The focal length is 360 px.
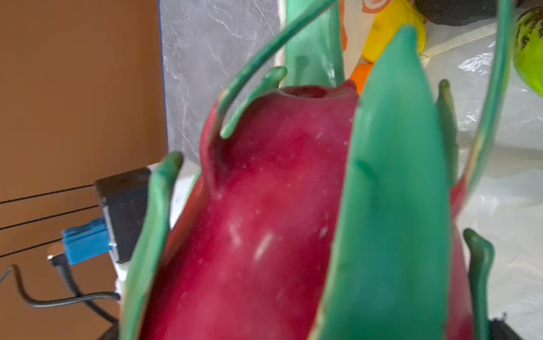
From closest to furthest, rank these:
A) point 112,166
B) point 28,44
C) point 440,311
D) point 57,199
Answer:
point 440,311
point 28,44
point 57,199
point 112,166

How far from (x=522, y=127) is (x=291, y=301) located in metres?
0.311

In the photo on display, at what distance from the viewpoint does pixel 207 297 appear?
0.075 meters

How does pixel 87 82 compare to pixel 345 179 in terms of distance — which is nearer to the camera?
pixel 345 179

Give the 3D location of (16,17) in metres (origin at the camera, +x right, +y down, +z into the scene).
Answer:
(-0.367, -0.210, 0.551)

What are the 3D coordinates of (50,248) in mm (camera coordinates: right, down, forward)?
(-344, 113, 626)

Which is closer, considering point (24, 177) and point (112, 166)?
point (24, 177)

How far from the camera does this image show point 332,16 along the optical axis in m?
0.106

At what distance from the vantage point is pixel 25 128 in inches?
22.81

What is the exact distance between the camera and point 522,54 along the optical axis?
0.769ft

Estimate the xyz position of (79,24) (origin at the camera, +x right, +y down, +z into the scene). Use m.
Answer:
(-0.309, -0.225, 0.606)

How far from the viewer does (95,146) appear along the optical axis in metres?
0.651

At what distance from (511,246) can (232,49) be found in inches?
16.56

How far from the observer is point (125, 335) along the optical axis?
0.081 metres

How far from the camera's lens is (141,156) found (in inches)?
27.86

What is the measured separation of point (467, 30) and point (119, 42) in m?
0.576

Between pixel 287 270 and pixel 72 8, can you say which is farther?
pixel 72 8

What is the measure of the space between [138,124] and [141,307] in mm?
660

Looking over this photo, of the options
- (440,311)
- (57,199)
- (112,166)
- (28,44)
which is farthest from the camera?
(112,166)

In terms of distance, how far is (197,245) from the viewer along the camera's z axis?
0.081 metres

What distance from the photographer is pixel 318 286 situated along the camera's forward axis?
0.071 m
